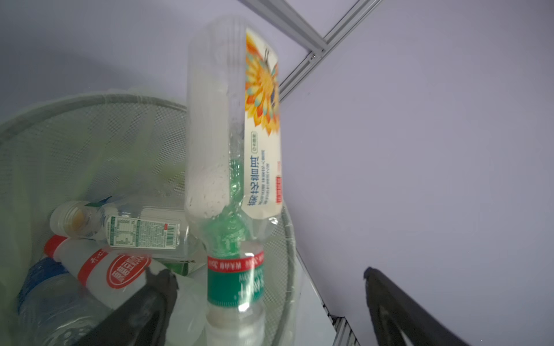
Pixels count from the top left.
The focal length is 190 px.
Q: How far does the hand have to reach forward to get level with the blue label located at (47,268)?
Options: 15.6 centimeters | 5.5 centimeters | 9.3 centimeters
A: 9.3 centimeters
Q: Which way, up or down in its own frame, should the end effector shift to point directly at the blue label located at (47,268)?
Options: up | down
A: down
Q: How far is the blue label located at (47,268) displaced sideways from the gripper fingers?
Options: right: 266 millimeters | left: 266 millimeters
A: left: 266 millimeters
